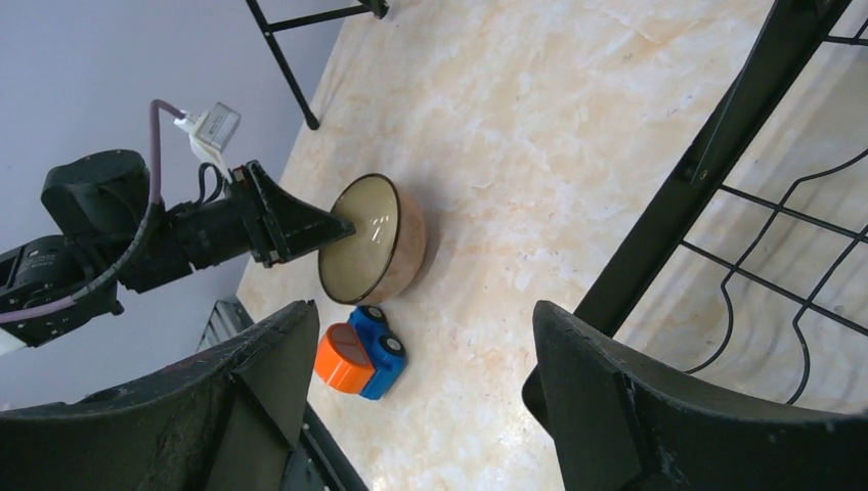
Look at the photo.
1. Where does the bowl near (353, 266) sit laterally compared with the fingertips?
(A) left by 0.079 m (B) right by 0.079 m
A
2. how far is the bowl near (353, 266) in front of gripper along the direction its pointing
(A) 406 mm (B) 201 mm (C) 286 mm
B
